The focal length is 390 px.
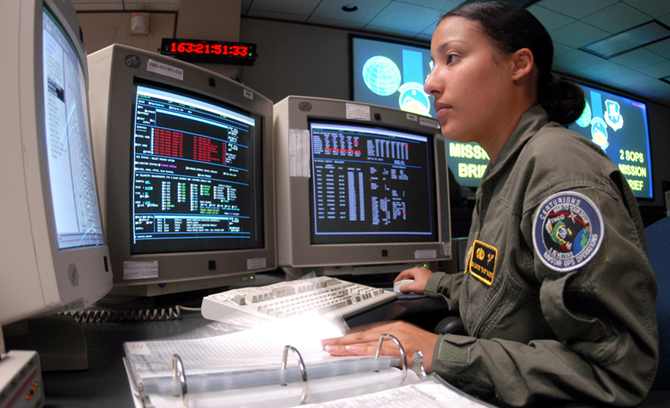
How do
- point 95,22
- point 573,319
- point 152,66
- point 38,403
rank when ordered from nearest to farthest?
point 38,403 → point 573,319 → point 152,66 → point 95,22

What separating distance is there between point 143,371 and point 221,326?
341 millimetres

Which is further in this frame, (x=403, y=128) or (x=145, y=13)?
(x=145, y=13)

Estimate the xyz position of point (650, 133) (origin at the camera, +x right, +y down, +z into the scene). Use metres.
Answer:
(4.51, -1.01, 5.62)

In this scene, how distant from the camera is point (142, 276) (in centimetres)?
79

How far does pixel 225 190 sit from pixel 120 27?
318 centimetres

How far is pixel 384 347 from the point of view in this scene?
504 millimetres

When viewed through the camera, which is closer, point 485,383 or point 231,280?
point 485,383

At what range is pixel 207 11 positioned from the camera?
10.0ft

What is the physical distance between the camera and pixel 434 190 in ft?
4.59

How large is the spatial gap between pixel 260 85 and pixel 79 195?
10.6 feet

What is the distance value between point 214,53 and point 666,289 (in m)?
2.98

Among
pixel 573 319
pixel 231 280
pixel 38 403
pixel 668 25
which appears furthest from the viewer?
pixel 668 25

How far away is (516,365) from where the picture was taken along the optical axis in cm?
46

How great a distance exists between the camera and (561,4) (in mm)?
3568

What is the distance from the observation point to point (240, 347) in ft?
1.69

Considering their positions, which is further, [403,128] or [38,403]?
[403,128]

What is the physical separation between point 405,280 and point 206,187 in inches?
23.4

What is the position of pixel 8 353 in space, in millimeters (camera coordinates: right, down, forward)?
(-273, 125, 329)

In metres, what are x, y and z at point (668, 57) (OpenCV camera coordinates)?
(3.92, -1.73, 4.62)

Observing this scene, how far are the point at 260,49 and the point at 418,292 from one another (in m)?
3.15

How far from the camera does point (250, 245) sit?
41.2 inches

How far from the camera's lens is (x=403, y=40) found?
4043 mm
